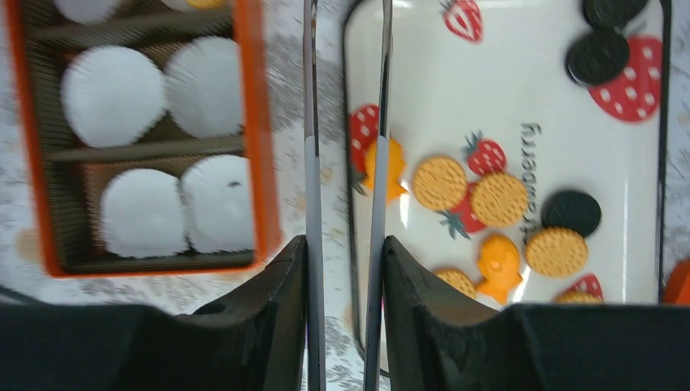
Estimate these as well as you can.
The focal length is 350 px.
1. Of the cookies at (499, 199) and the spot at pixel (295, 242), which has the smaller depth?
The spot at pixel (295, 242).
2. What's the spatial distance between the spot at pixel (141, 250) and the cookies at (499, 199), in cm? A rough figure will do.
34 cm.
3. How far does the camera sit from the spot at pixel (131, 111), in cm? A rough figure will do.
33 cm.
